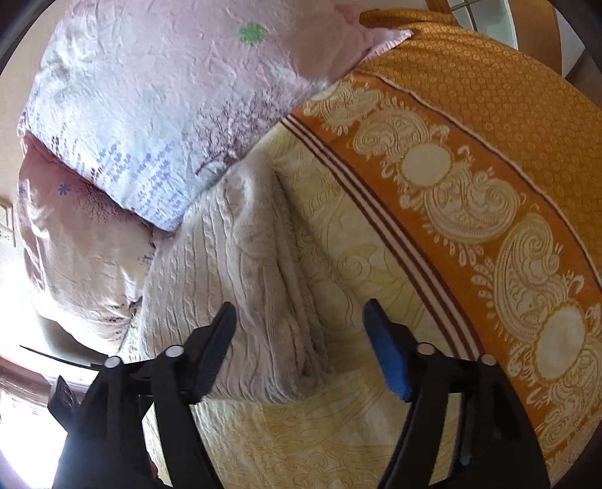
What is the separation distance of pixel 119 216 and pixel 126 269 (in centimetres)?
9.2

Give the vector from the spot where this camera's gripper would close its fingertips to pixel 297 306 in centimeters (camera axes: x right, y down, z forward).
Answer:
(-0.3, 0.1, 0.7)

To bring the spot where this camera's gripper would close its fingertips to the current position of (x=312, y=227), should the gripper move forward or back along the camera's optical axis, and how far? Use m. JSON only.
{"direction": "forward", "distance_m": 0.046}

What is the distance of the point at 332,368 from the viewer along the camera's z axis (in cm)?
13.4

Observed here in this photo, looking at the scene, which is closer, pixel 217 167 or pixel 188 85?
pixel 188 85

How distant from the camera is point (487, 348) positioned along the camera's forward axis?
82 mm

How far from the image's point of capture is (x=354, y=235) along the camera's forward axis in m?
0.15

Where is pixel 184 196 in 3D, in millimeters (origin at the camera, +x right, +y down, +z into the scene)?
(-153, -63, 276)

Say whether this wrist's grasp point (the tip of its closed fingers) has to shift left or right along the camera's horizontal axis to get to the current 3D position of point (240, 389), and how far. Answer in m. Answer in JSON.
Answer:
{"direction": "left", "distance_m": 0.035}

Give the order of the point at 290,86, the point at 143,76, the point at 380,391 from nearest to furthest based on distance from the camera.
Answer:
the point at 380,391 < the point at 143,76 < the point at 290,86

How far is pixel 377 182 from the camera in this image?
0.519ft

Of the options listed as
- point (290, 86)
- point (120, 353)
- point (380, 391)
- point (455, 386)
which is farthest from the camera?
point (120, 353)

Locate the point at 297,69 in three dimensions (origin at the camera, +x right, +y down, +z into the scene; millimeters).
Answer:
(-3, -172, 181)

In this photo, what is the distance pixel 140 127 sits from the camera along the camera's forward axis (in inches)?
6.87

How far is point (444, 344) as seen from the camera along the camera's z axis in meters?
0.10

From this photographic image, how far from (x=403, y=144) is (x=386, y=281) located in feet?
0.34

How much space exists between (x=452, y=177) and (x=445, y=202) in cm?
2.0

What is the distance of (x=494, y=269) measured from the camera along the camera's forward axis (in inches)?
3.69

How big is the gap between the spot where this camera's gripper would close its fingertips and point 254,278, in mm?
33

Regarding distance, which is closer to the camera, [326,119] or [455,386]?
[455,386]

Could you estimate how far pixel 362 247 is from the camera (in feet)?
0.49

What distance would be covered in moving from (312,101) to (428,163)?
0.14m

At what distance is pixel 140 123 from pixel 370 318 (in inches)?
10.26

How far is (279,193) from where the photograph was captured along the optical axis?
0.20 metres

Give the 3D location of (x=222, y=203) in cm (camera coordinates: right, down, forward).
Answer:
(-6.7, -3.5, 19.2)

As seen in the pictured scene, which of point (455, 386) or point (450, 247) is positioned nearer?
point (455, 386)

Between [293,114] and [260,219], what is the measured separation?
0.14 meters
